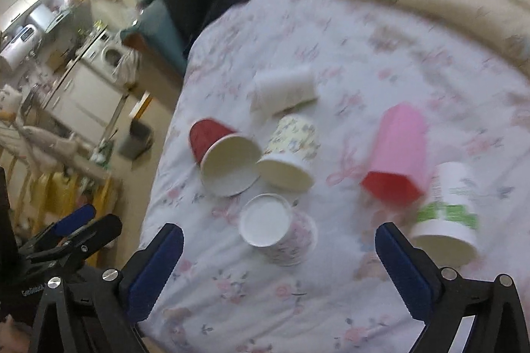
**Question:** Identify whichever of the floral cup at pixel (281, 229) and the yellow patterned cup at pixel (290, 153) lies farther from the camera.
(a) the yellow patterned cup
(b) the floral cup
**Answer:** (a)

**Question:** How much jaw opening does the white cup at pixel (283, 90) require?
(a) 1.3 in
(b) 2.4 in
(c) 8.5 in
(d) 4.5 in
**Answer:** (b)

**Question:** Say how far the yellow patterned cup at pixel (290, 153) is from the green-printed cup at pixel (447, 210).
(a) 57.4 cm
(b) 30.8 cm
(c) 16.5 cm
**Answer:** (c)

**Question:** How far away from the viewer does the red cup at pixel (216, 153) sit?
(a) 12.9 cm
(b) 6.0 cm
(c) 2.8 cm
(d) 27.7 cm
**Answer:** (d)

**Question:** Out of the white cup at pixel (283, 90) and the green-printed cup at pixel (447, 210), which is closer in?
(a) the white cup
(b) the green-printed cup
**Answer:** (b)

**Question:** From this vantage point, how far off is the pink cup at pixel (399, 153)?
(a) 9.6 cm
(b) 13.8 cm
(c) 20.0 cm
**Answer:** (c)

